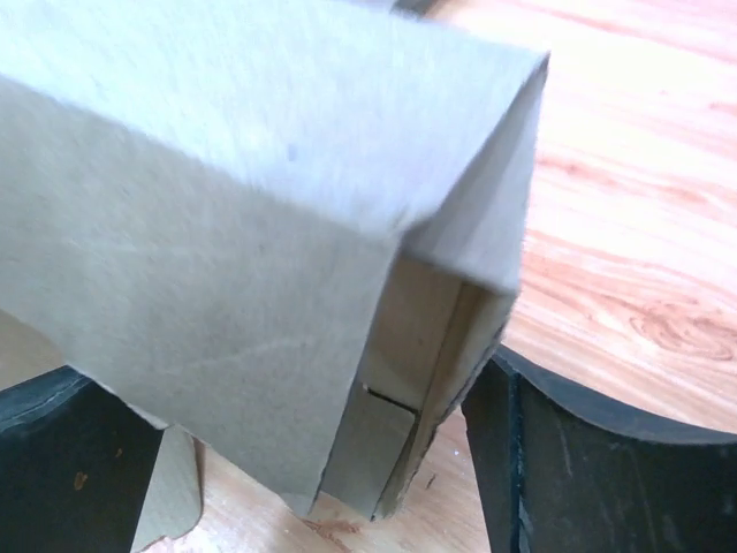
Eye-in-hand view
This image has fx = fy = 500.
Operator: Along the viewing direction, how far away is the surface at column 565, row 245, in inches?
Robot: Approximately 11.0 inches.
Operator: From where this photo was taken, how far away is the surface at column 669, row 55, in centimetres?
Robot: Approximately 35.5 centimetres.
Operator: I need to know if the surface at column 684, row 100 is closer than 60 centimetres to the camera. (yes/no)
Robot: Yes.
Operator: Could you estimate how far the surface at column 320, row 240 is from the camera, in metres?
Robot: Approximately 0.055 metres.
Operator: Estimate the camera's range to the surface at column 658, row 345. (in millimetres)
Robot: Approximately 251 millimetres.
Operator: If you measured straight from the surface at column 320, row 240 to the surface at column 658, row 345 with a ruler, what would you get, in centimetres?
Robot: Approximately 24.8 centimetres.
